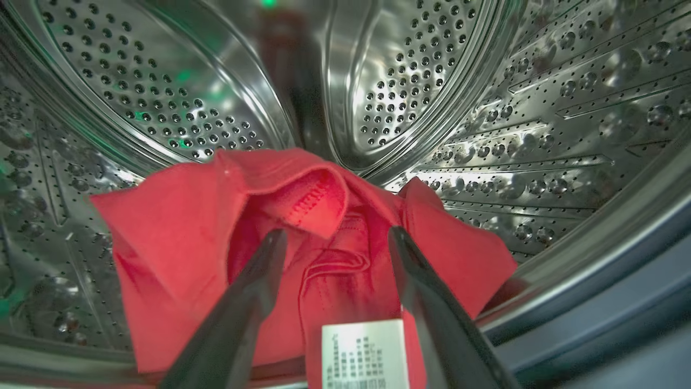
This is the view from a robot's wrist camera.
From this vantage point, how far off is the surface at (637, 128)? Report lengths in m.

~0.196m

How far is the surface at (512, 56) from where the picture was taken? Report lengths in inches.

~11.5in

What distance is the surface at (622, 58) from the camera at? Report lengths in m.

~0.208m

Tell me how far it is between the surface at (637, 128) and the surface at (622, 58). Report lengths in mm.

~65mm

